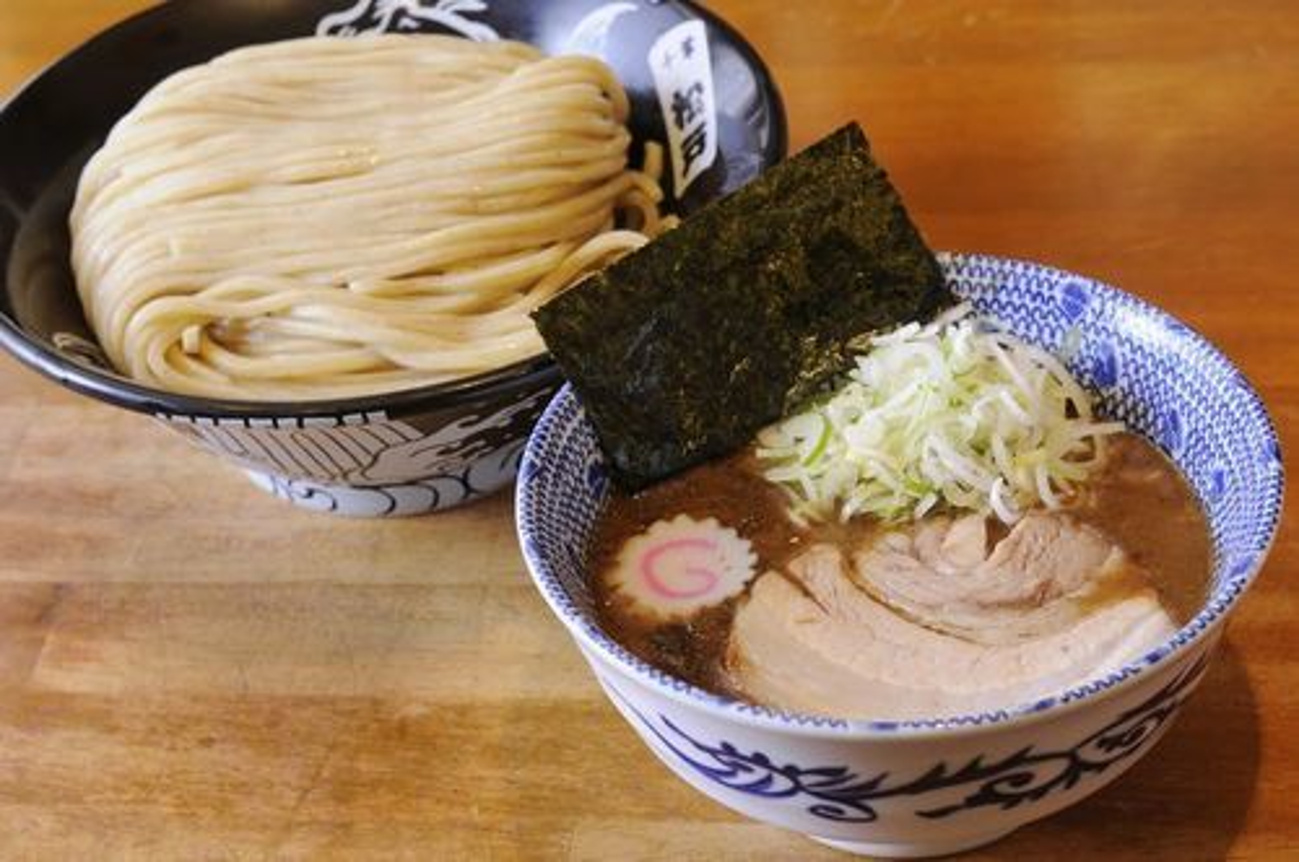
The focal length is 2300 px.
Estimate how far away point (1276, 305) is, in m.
0.619
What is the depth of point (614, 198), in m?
0.630
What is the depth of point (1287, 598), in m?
0.533
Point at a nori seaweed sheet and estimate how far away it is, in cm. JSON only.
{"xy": [741, 312], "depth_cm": 54.1}
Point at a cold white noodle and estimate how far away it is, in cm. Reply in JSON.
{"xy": [352, 214], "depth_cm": 59.4}
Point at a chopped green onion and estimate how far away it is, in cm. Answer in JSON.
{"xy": [939, 429], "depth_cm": 51.3}
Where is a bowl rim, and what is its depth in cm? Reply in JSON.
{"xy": [957, 720], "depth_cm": 42.1}
